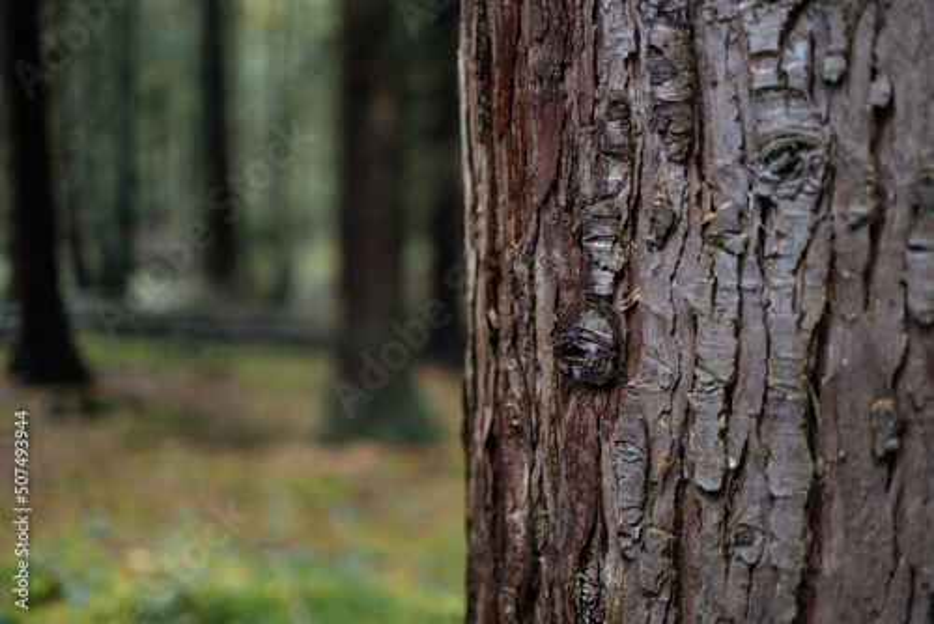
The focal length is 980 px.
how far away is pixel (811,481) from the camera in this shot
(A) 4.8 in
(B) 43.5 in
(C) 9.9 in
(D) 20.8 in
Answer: D
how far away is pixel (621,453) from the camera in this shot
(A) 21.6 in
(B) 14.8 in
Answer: A
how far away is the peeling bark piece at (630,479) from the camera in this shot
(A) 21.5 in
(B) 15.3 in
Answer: A
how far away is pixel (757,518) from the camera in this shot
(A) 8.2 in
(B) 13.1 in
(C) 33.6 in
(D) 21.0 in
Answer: D
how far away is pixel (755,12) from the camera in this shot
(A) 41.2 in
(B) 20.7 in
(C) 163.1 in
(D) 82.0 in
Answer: B
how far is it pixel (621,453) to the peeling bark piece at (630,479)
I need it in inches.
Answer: 0.6 in
